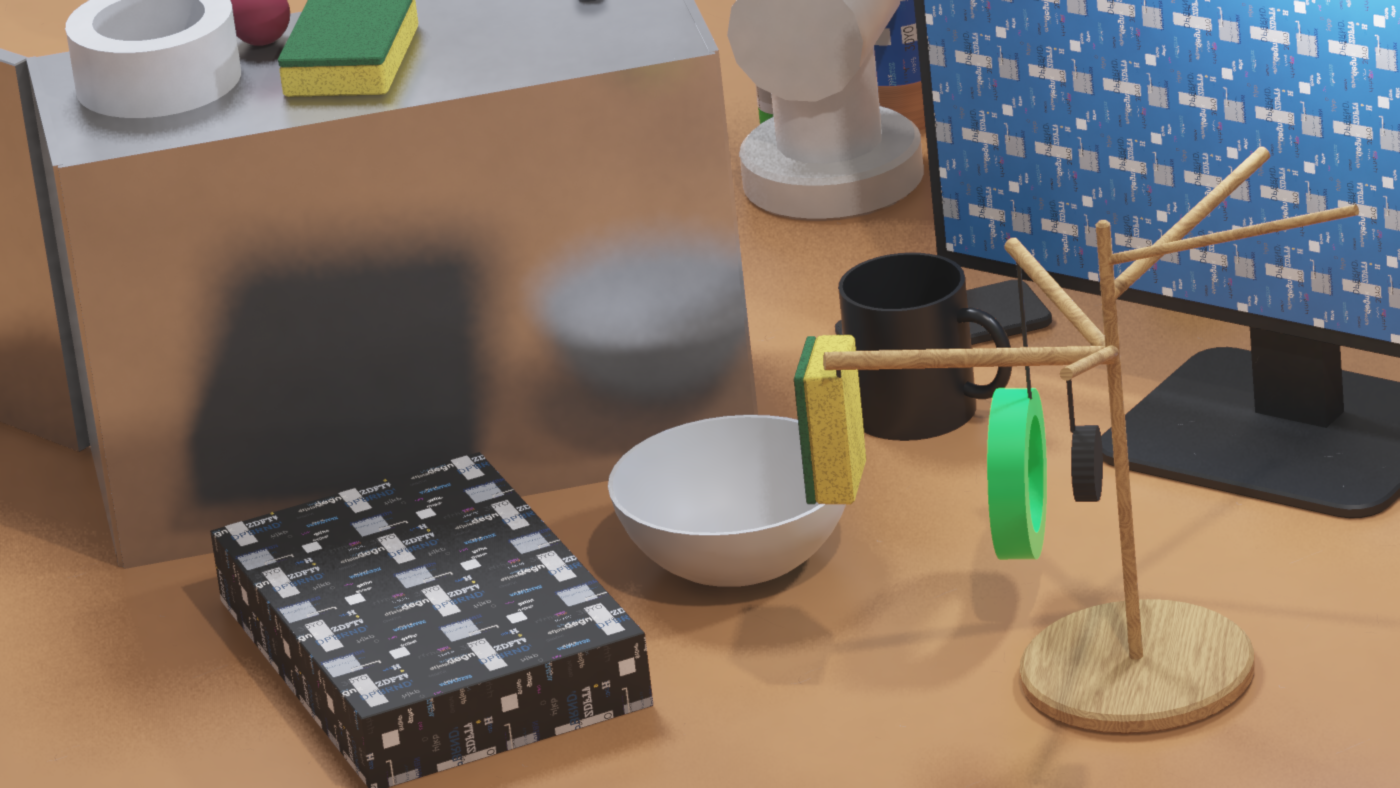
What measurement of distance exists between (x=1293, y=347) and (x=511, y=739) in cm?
62.2

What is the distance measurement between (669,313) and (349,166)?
0.821ft

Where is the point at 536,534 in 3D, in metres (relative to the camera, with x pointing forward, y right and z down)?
(4.100, -0.107, 0.092)

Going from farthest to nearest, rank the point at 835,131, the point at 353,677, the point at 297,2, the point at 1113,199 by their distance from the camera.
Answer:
the point at 297,2 → the point at 835,131 → the point at 1113,199 → the point at 353,677

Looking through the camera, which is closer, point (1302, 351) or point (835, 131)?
point (1302, 351)

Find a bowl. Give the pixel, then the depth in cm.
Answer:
[721,500], 419.6 cm

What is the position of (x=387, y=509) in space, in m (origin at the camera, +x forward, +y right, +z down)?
(4.150, -0.207, 0.077)

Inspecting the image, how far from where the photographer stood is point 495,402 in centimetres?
422.7

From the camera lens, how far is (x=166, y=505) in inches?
165.88

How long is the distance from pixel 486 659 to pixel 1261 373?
0.606 meters

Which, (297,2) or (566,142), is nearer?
(566,142)

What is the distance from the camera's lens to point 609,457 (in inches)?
167.82

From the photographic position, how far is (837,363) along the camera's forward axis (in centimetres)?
383.5

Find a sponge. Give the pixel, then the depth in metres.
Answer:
[829, 423], 3.858 metres

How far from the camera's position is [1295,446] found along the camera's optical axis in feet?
13.767

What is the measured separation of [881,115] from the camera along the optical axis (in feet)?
15.277

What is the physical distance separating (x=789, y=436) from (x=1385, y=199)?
430 mm

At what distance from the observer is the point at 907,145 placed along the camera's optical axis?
4607 millimetres

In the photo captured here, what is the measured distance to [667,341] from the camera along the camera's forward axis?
13.883 feet
